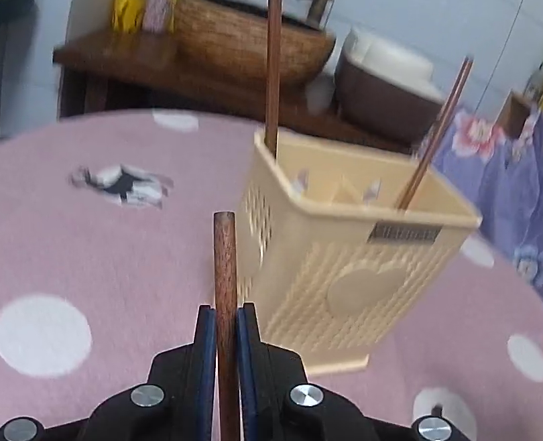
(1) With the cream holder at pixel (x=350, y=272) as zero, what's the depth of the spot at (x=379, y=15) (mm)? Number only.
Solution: 884
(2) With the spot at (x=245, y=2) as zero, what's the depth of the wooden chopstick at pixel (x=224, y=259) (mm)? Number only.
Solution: -882
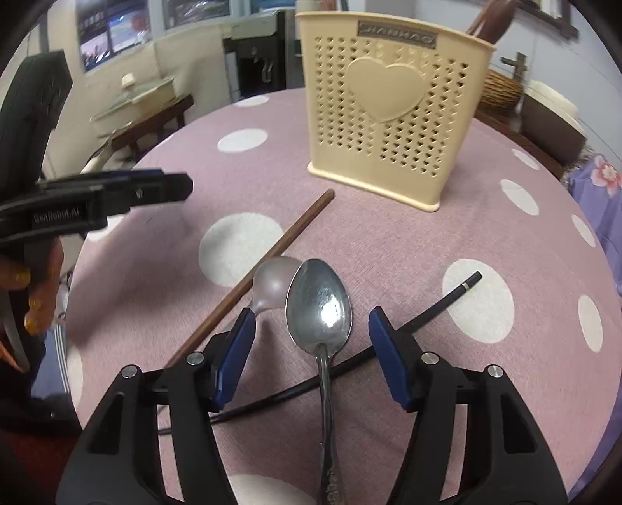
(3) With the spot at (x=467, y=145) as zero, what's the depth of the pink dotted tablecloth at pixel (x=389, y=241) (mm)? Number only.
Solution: -121
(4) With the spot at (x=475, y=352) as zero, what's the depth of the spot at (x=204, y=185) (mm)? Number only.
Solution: 108
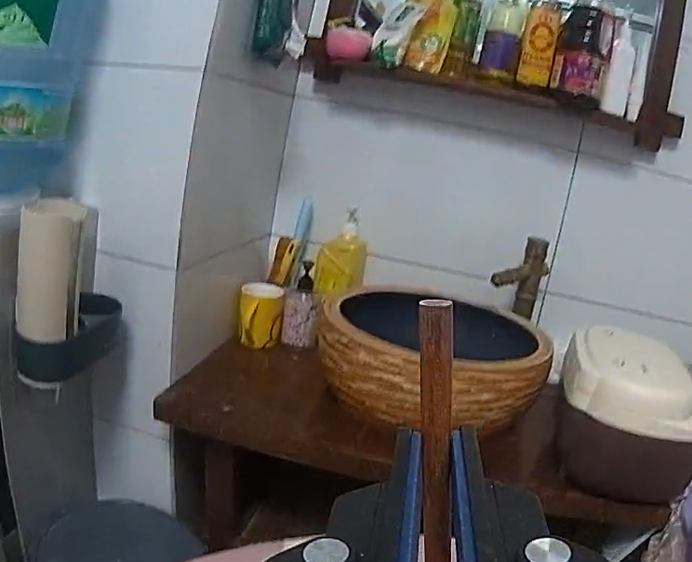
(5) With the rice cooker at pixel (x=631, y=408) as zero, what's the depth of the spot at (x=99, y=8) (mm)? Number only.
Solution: 137
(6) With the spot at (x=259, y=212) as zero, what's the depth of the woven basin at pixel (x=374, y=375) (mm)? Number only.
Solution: -332
